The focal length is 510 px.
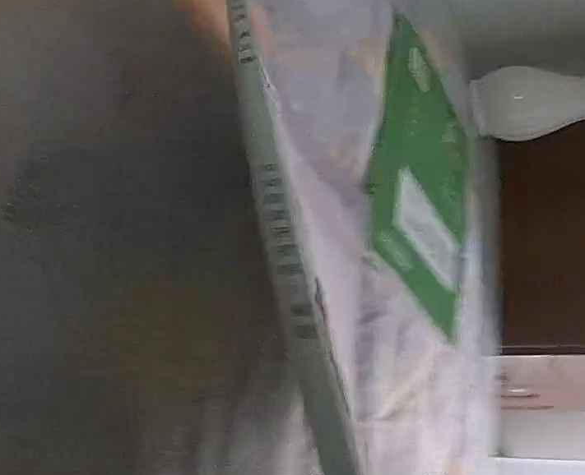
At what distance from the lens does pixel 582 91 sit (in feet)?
1.60

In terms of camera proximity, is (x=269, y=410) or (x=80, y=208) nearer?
(x=80, y=208)

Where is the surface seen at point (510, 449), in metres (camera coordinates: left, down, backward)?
(-0.821, 0.786, -1.656)

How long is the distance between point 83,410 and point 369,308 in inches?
6.83

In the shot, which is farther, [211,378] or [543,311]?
[543,311]

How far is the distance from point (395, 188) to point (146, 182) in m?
0.19

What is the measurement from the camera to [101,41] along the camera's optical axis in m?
0.14

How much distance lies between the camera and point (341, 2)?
0.28 meters

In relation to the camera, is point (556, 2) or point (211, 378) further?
point (556, 2)

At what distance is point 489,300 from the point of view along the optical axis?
0.53 metres

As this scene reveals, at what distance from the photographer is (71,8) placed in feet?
0.42

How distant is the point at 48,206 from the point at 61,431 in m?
0.06

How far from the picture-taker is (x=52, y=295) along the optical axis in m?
0.12

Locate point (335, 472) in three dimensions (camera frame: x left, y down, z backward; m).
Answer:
(-0.007, 0.043, -0.085)

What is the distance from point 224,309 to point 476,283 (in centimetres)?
34.7

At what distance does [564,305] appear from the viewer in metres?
0.55

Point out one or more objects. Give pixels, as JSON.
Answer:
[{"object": "thin white illustrated paperback book", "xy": [293, 275]}]

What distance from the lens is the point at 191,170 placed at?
0.17 m
